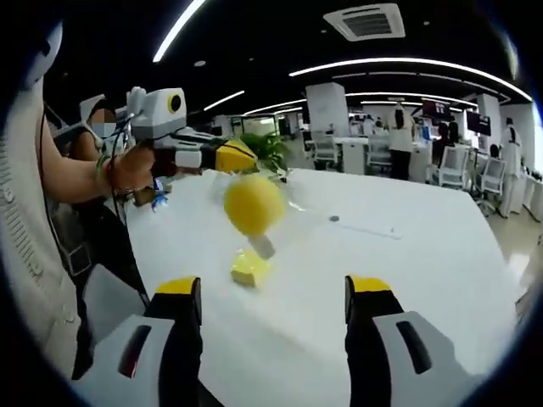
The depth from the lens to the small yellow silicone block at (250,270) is 378 millimeters.
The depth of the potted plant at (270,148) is 819 millimeters.
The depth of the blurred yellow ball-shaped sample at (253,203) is 223 millimeters.
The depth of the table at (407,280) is 292 millimeters.
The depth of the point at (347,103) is 5239 millimeters.
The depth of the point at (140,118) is 163 millimeters.
